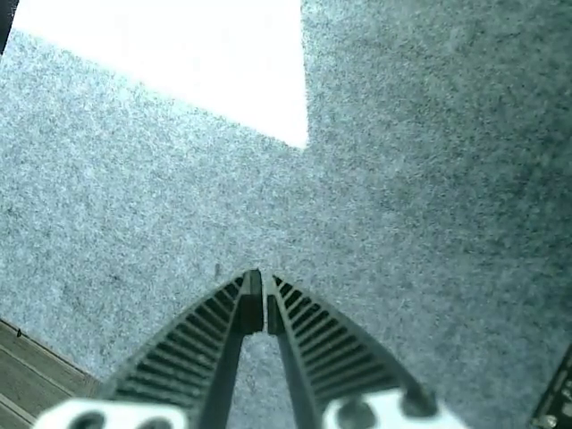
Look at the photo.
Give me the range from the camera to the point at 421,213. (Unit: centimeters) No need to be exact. 23cm
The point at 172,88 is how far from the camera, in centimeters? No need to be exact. 28cm
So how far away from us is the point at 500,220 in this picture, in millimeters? 224mm
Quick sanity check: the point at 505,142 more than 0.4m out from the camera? nope
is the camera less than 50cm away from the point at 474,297 yep
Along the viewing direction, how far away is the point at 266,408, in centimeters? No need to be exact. 27cm
